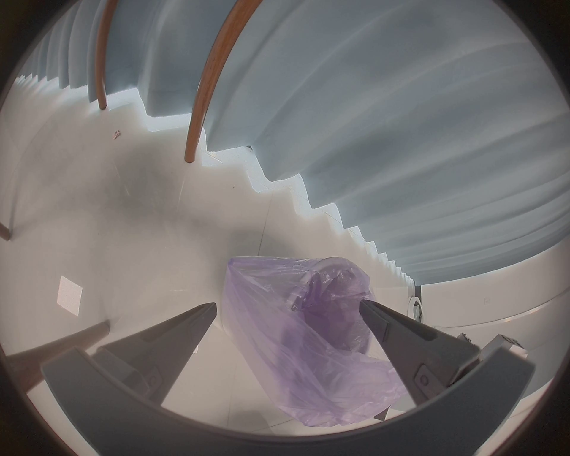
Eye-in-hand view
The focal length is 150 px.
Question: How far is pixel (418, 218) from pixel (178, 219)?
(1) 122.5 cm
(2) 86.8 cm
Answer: 2

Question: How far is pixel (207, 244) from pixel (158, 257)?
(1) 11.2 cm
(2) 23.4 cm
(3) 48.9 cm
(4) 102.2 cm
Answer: 1

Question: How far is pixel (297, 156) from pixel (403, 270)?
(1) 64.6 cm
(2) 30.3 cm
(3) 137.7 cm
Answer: 3

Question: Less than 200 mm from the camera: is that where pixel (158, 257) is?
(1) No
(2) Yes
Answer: 1

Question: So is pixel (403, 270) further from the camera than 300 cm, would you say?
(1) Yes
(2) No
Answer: 2

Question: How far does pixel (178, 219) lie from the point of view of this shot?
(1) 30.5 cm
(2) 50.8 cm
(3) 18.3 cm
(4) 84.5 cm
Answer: 1

